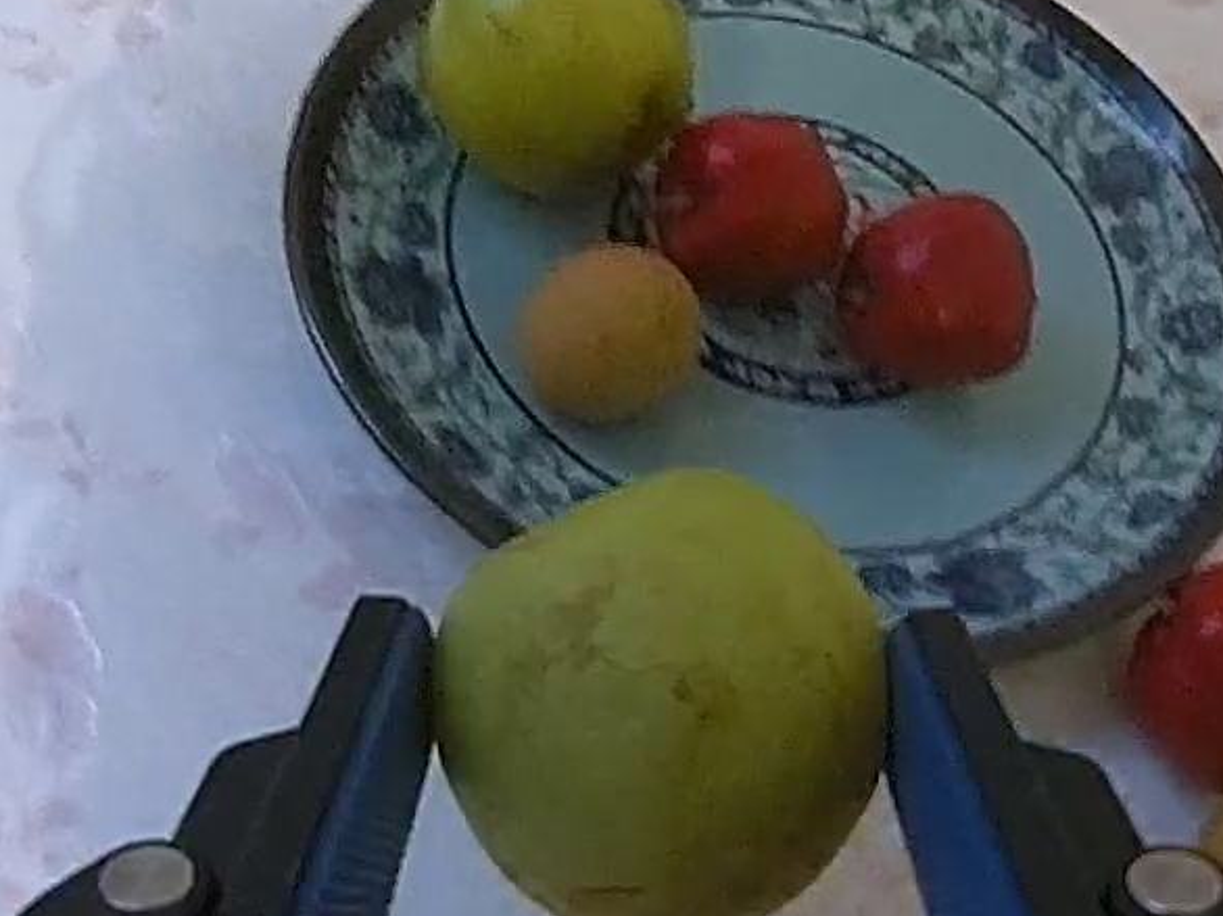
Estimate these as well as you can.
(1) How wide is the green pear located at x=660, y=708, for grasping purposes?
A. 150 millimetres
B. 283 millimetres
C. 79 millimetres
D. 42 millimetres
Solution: D.
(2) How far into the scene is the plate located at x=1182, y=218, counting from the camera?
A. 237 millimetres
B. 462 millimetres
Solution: A.
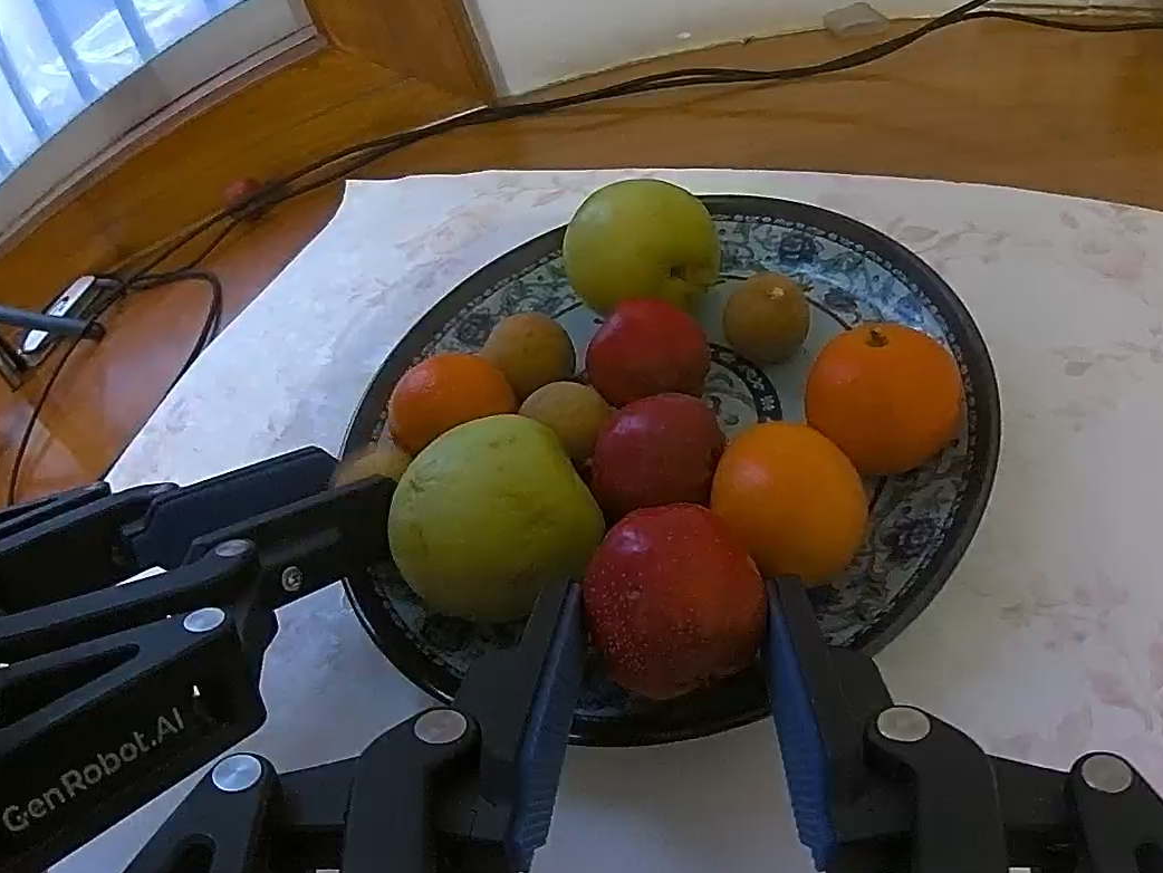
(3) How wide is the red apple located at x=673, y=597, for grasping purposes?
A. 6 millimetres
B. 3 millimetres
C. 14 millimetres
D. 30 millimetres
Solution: D.
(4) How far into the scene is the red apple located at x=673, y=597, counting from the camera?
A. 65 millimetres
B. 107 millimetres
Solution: B.
